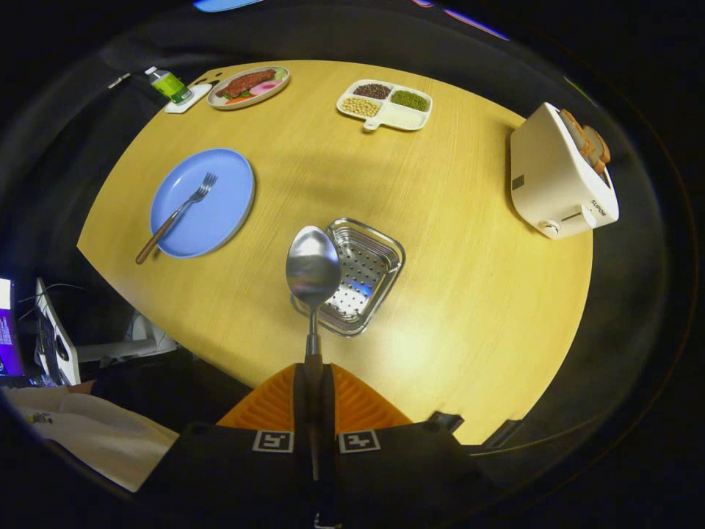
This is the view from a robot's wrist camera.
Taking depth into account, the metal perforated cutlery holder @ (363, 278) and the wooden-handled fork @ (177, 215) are 32.6 centimeters apart.
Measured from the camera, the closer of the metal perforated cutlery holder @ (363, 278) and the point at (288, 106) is the metal perforated cutlery holder @ (363, 278).
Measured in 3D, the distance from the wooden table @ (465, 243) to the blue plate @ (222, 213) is 35.2 centimeters.
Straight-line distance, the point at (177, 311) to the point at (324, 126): 42.7 centimeters.
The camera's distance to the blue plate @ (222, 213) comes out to 31.5 centimeters.
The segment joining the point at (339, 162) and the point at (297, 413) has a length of 34.9 centimeters.
